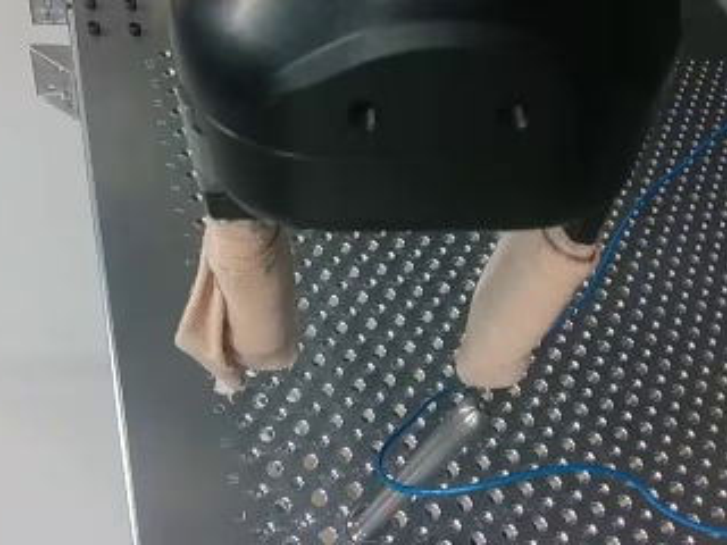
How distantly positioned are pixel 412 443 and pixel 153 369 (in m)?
0.154

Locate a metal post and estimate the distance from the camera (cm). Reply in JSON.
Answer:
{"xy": [425, 466], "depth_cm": 27.5}

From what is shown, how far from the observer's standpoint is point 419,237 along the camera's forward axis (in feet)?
1.604

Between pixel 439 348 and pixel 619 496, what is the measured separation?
0.449ft

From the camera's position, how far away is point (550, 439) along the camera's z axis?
16.72 inches

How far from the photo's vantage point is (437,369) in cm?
43.1

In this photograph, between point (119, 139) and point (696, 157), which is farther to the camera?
point (696, 157)

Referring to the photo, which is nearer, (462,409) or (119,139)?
(462,409)

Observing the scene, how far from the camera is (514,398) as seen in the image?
434 mm

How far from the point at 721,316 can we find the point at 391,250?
10.13 inches

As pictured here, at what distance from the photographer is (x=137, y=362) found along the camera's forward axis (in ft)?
1.258

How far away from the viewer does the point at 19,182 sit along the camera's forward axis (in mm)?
501

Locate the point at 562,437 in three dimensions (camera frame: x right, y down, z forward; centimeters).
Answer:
(12.3, 10.2, 42.7)

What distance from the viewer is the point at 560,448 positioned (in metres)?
0.423

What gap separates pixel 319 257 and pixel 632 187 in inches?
11.43

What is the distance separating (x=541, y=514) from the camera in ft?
1.294

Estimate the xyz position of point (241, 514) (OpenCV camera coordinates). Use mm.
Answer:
(-63, 125, 351)

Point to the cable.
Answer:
(491, 482)

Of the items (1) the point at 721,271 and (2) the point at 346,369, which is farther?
(1) the point at 721,271
